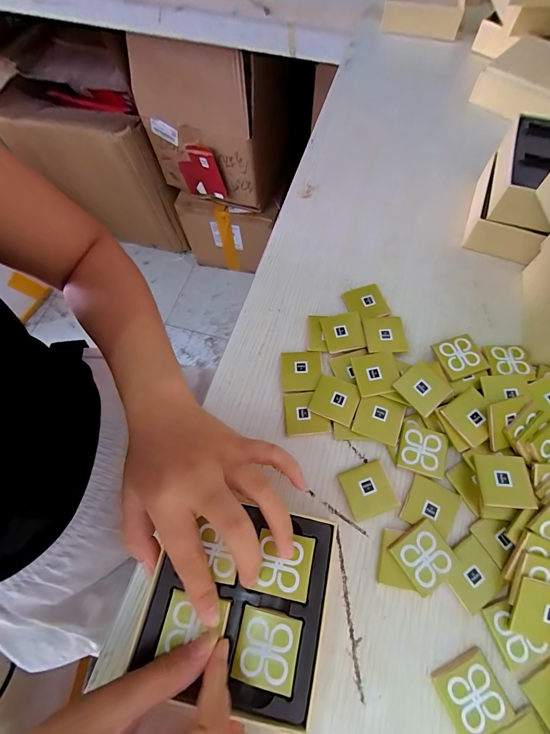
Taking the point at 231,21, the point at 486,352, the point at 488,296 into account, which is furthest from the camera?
the point at 231,21

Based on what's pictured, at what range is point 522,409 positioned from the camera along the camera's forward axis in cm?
21.9

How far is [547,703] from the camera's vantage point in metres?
0.160

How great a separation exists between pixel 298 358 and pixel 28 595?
13.77 inches

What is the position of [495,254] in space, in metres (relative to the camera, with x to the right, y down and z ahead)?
(0.224, -0.110, 0.306)

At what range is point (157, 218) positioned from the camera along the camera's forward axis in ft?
3.732

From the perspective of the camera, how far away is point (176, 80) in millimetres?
793

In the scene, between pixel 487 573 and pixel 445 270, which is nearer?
pixel 487 573

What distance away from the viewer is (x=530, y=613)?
173 mm

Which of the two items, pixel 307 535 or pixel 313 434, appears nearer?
pixel 307 535

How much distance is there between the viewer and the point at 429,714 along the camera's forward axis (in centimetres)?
16.4

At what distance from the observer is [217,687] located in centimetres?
14.7

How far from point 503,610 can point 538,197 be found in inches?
12.43

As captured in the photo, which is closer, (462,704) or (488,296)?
(462,704)

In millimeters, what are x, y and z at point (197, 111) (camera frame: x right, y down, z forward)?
(-180, -612, 821)

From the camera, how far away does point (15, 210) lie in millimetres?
238

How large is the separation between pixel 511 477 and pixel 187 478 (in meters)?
0.221

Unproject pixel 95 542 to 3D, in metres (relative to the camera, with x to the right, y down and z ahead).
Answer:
(-0.182, 0.183, 0.314)

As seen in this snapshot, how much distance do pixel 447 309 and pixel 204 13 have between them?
0.680 metres

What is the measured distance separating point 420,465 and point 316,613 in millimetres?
124

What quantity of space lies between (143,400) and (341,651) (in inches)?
8.57

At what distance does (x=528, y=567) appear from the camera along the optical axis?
0.180 metres

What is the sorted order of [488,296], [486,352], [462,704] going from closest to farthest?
[462,704], [486,352], [488,296]
